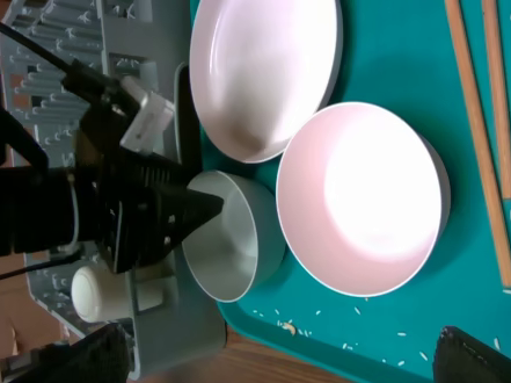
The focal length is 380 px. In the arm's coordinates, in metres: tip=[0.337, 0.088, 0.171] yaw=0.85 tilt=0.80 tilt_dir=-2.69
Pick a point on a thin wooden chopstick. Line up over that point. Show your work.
Thin wooden chopstick: at (503, 250)
Where the gripper would land: (485, 237)
Offset right in the picture ~ 0.010 m
Offset up in the picture ~ -0.006 m
Picture right, in the arm's axes = (cos(yaw), sin(yaw)) = (cos(0.85), sin(0.85)) = (0.660, 0.751)
Picture up, in the arm's axes = (-sin(yaw), cos(yaw)) = (-0.751, 0.660)
Move = offset right * picture right + offset up * picture up = 0.010 * (0.660, 0.751) + (-0.006) * (-0.751, 0.660) = (0.011, 0.004) m
Target = tip + move = (0.337, 0.088) + (0.011, 0.004) = (0.348, 0.092) m
Length of the move = sqrt(0.011**2 + 0.004**2) = 0.012 m
Lined up before the move (within 0.02 m)? 0.012 < 0.02, so yes
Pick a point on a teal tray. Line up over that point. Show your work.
Teal tray: at (400, 67)
Where the gripper would land: (485, 237)
Offset right in the picture ~ -0.060 m
Offset up in the picture ~ 0.103 m
Picture right, in the arm's axes = (cos(yaw), sin(yaw)) = (cos(0.85), sin(0.85)) = (0.660, 0.751)
Picture up, in the arm's axes = (-sin(yaw), cos(yaw)) = (-0.751, 0.660)
Move = offset right * picture right + offset up * picture up = -0.060 * (0.660, 0.751) + 0.103 * (-0.751, 0.660) = (-0.117, 0.023) m
Target = tip + move = (0.337, 0.088) + (-0.117, 0.023) = (0.220, 0.111) m
Length of the move = sqrt((-0.117)**2 + 0.023**2) = 0.119 m
Lined up before the move (within 0.02 m)? 0.119 >= 0.02, so no
